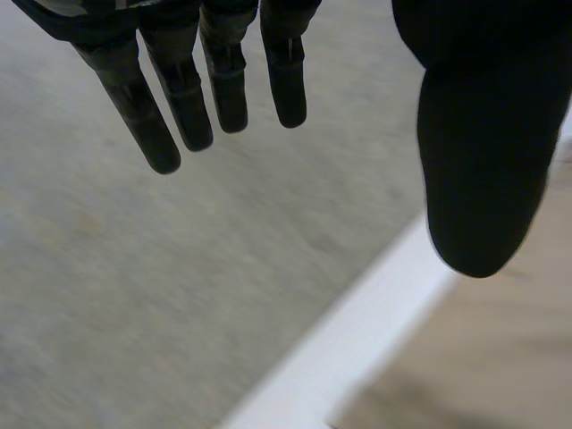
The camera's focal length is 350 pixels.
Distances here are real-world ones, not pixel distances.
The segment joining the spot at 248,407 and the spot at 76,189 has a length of 463 millimeters.
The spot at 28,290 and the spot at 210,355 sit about 305 millimeters from each other.
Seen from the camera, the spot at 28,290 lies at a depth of 544 millimeters.
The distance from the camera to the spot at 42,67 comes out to 570 millimeters.
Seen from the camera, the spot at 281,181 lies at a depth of 655 millimeters.
